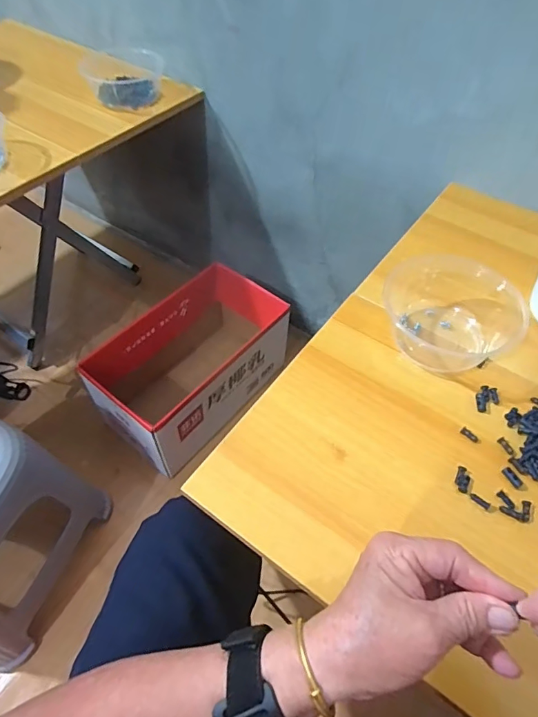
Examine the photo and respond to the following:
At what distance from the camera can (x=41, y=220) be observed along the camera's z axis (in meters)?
0.87

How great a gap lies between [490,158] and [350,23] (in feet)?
0.87

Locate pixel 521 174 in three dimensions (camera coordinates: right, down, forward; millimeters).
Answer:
(328, -239, 582)

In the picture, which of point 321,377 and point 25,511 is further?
point 25,511

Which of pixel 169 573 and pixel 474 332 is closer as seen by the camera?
pixel 169 573

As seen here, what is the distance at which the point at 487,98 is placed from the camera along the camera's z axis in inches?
22.40

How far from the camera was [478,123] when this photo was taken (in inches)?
23.20

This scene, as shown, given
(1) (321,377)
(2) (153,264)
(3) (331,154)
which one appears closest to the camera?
(1) (321,377)

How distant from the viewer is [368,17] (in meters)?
0.59

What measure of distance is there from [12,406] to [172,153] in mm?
665

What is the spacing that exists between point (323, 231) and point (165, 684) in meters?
0.75

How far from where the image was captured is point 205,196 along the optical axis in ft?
3.34

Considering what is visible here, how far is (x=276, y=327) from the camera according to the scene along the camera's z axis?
901 millimetres

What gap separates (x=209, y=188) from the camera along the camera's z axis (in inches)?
38.99

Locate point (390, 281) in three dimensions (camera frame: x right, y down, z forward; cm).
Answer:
(14.1, -8.9, 52.0)

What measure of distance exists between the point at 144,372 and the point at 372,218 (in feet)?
1.75

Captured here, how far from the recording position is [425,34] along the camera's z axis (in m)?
0.57

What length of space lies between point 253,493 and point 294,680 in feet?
0.51

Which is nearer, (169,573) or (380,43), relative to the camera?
(169,573)

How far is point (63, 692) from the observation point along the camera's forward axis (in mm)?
255

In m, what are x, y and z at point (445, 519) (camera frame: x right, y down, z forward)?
(0.143, 0.131, 0.364)

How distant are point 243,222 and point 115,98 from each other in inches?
13.15

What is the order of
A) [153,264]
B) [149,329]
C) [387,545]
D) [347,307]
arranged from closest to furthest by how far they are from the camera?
[387,545], [347,307], [149,329], [153,264]
